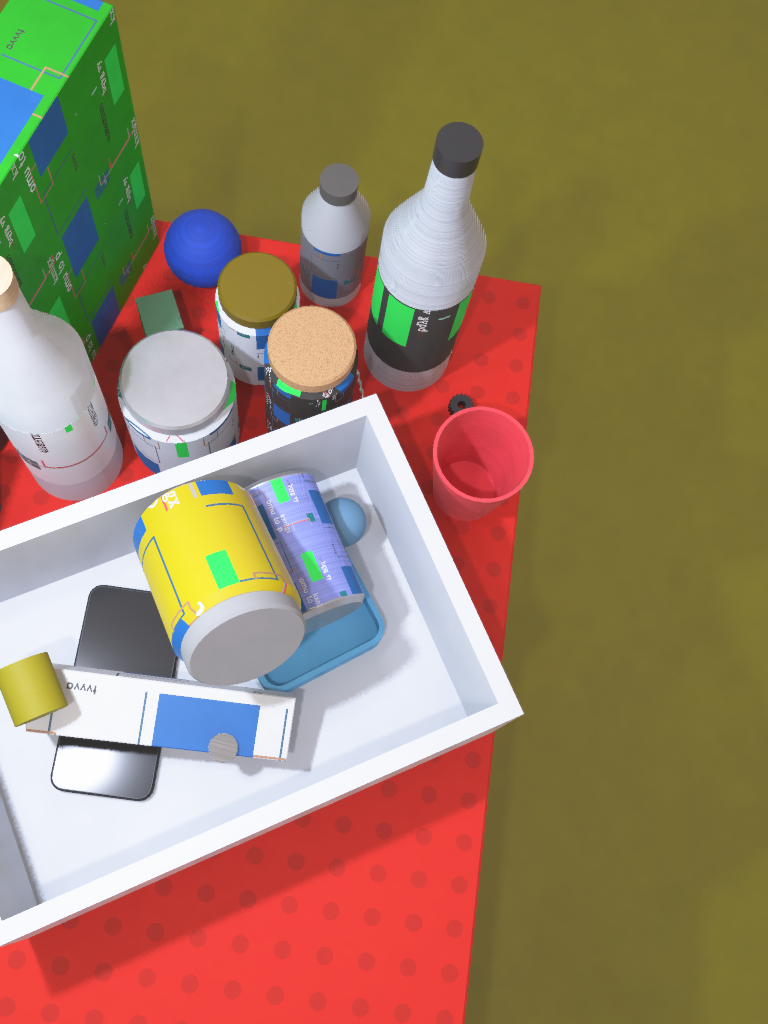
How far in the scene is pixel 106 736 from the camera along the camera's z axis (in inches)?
31.12

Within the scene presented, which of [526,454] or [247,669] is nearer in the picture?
[247,669]

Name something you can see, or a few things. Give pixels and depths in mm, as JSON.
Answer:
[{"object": "gear", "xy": [459, 401], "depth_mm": 953}]

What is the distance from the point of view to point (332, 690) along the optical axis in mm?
875

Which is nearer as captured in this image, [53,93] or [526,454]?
[53,93]

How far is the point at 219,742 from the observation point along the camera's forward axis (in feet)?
2.627

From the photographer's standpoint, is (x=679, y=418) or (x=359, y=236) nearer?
(x=359, y=236)

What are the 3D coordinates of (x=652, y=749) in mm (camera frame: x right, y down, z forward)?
(379, 335, 1547)

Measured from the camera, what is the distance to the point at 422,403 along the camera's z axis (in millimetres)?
960

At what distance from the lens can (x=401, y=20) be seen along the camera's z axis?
188.4 centimetres

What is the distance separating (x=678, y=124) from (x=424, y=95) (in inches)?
17.22

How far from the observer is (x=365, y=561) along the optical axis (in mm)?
909

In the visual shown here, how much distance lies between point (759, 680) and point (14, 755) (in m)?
1.120

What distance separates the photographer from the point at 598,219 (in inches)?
70.90

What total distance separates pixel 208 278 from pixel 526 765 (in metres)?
0.879

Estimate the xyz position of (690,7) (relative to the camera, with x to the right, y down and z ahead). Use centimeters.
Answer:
(54.5, -89.7, 195.1)

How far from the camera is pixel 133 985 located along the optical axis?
31.50 inches

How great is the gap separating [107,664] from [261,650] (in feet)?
0.624
